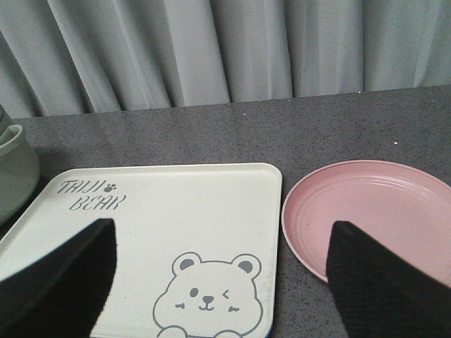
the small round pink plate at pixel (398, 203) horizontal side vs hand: Right.
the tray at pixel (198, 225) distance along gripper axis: 29.2 cm.
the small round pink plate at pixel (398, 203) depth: 42.0 cm.
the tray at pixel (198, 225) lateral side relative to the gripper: Left.
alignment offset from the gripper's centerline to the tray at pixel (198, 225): Left: 3.1 cm, down: 17.4 cm.
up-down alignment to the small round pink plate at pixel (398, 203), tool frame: Down: 13.1 cm.
